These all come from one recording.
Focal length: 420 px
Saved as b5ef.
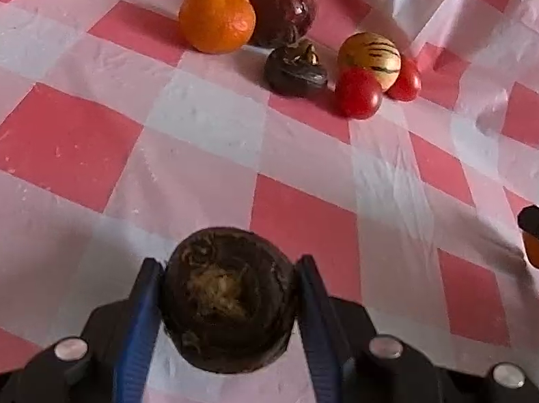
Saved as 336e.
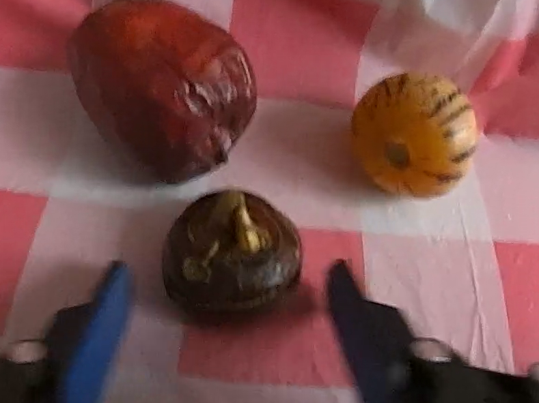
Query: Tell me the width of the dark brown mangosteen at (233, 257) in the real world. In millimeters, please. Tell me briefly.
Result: The estimated width of the dark brown mangosteen at (233, 257) is 39 mm.
